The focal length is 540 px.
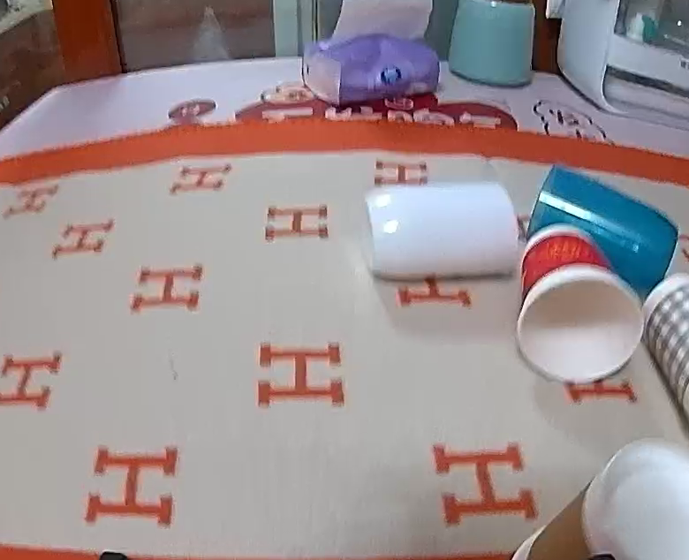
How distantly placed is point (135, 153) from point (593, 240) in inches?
16.87

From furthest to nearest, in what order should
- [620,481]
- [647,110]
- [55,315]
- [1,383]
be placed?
[647,110] > [55,315] > [1,383] > [620,481]

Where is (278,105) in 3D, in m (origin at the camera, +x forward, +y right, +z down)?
(0.604, -0.074, -0.204)

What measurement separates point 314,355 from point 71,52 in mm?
725

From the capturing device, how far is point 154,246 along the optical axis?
0.390 meters

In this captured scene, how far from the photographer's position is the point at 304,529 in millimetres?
223

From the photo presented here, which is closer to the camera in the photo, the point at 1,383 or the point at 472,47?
the point at 1,383

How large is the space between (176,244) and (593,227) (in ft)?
0.963

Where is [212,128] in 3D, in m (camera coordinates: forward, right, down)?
(0.554, -0.137, -0.166)

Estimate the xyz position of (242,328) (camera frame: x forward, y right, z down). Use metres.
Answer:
(0.323, -0.061, 0.028)

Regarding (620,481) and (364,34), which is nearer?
(620,481)

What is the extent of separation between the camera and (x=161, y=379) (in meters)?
0.291

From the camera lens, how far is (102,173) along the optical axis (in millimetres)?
492

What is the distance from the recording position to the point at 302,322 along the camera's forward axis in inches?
12.84

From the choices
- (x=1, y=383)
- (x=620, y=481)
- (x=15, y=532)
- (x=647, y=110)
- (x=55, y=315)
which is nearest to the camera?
(x=620, y=481)

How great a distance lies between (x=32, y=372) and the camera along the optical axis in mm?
296

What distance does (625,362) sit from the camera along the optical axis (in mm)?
305

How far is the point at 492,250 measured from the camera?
1.090ft

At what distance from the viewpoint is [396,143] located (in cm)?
51.9

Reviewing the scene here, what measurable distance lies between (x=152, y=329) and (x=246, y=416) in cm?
9.4

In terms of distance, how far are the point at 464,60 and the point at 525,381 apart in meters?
0.535

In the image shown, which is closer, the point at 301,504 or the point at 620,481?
the point at 620,481
